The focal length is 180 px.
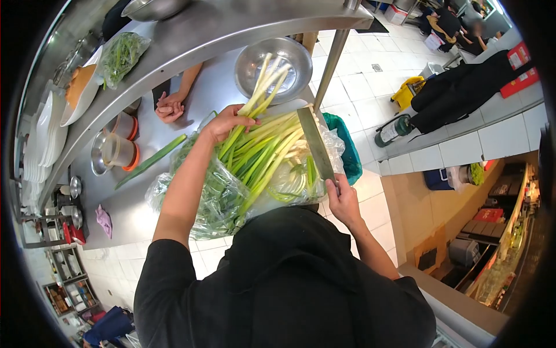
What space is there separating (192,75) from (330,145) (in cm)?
65.6

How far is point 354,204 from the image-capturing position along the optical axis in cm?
40.9

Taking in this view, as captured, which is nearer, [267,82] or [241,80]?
[267,82]

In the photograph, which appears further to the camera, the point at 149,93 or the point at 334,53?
the point at 149,93

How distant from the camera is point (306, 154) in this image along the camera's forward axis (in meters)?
0.59

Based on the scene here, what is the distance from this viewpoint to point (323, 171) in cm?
44.3

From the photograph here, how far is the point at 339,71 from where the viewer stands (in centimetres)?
154.4

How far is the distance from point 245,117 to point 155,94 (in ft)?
1.86

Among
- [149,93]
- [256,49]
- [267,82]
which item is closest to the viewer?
[267,82]

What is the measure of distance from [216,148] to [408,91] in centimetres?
167.8

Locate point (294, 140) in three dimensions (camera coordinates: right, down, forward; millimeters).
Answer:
(42, -86, 556)

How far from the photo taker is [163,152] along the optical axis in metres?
0.63

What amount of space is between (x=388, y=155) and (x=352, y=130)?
43.5 centimetres

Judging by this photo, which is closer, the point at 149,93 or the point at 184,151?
the point at 184,151

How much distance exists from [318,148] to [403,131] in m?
1.00

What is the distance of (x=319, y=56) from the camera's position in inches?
63.19

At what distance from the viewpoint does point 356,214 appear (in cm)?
41.4

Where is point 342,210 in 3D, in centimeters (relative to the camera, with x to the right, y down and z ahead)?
(15.0, 10.4, 40.9)

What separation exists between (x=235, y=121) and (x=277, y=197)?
0.28m

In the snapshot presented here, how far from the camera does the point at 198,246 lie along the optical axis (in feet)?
4.63

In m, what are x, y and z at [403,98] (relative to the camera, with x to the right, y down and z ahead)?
(1.219, -0.687, 1.361)

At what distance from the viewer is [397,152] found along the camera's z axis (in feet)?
4.18

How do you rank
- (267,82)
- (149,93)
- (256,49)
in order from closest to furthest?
1. (267,82)
2. (256,49)
3. (149,93)
